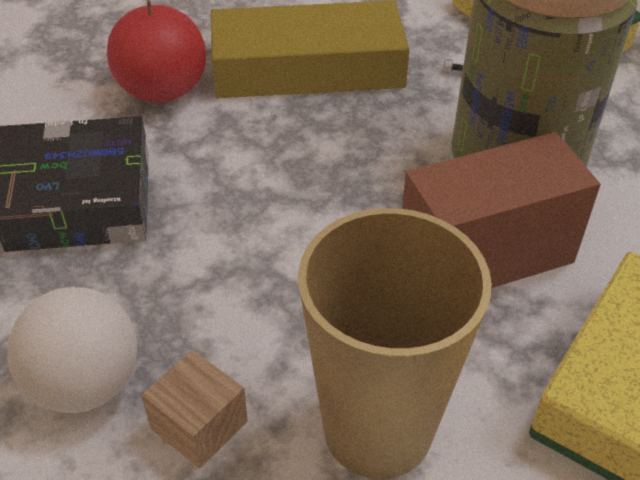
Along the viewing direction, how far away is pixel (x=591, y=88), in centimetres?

Around 44.6 cm.

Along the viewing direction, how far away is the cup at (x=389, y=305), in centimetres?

Around 37.8 cm.

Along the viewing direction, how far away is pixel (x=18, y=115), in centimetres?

Around 55.4 cm.

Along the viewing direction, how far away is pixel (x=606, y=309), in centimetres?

Around 40.8 cm.

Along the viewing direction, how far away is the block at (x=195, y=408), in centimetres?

Around 37.6 cm.

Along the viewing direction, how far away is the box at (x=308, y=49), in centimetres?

Around 55.1 cm.

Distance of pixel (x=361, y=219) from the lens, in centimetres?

Around 34.3 cm.

